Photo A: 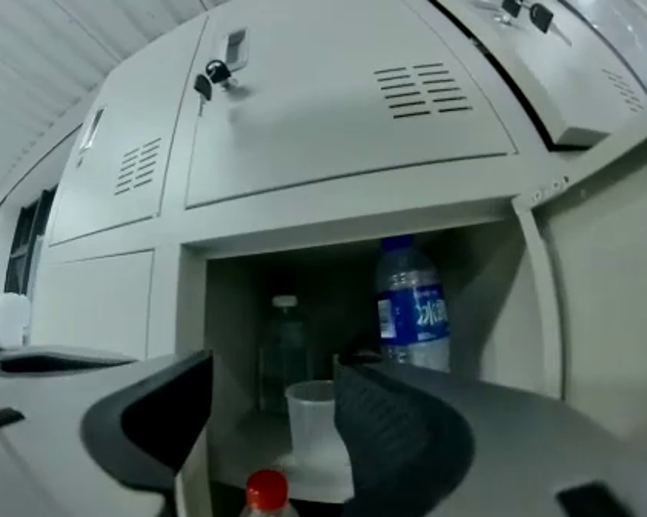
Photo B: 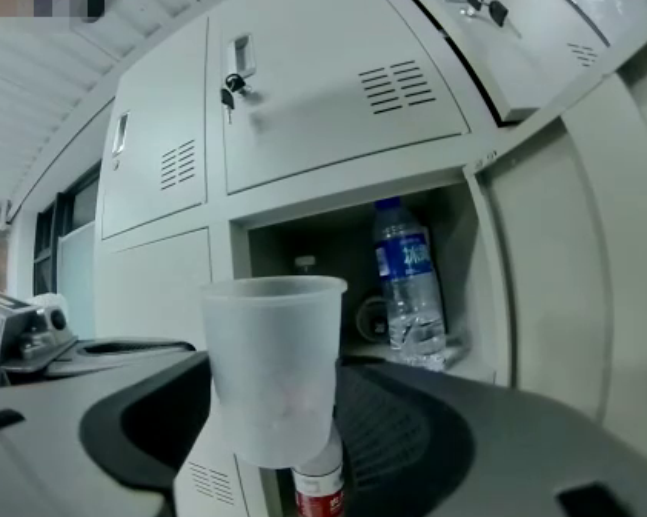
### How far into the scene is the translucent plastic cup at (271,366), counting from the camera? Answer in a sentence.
The range from the camera to the translucent plastic cup at (271,366) is 0.075 m.

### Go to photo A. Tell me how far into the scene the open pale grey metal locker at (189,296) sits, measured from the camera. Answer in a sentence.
Relative to the camera, the open pale grey metal locker at (189,296) sits at a depth of 0.160 m.

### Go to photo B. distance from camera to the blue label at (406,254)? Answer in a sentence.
The blue label at (406,254) is at a depth of 0.272 m.

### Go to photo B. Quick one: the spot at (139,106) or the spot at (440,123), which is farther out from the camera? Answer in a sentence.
Seen from the camera, of the spot at (440,123) and the spot at (139,106) the further one is the spot at (139,106).

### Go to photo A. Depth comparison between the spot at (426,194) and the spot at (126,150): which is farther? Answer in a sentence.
Ranking the spot at (426,194) and the spot at (126,150) by depth, the farther comes out as the spot at (126,150).

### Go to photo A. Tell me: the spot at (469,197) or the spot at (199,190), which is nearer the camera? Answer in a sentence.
In the comparison between the spot at (469,197) and the spot at (199,190), the closer to the camera is the spot at (469,197).

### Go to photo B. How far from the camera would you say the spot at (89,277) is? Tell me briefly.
The scene depth at the spot at (89,277) is 1.339 m.

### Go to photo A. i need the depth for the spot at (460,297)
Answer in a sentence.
Along the camera's viewing axis, the spot at (460,297) is 0.286 m out.

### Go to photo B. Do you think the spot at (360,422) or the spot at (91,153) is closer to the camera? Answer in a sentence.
Of the spot at (360,422) and the spot at (91,153), the shallower in depth is the spot at (360,422).

